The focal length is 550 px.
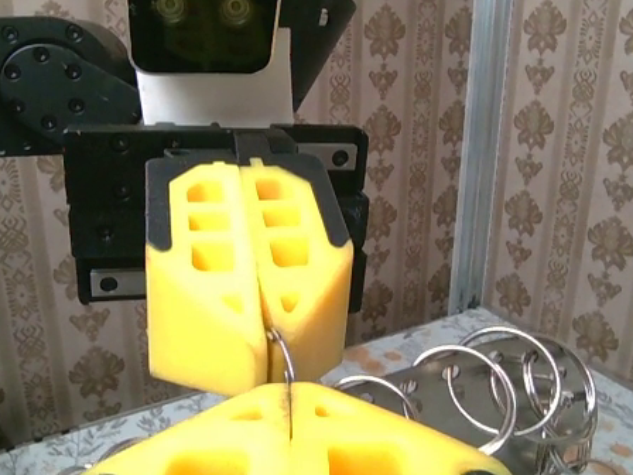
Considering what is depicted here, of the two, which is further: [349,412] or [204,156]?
[204,156]

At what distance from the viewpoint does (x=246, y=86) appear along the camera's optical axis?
179 millimetres

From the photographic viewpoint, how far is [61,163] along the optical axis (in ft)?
1.930

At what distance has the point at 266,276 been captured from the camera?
0.414ft

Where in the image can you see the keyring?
(281, 354)

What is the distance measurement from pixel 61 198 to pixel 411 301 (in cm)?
57.6

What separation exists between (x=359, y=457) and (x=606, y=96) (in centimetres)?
76.1

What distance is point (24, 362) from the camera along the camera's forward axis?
64.1 centimetres

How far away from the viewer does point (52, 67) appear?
0.212 metres

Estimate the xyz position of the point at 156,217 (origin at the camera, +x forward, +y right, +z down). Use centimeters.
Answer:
(13.4, -4.0, -0.5)

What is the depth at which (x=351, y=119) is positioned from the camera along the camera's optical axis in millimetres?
764

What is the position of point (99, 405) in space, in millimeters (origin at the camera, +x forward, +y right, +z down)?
(707, -280, 215)

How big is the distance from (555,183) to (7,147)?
2.452 ft

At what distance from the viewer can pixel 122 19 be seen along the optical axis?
575 millimetres

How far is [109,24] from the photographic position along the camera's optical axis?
22.43 inches

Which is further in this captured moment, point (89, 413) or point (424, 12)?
point (424, 12)

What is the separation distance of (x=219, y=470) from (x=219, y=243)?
6.5 cm

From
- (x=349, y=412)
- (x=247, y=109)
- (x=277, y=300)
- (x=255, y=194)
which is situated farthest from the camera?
(x=247, y=109)
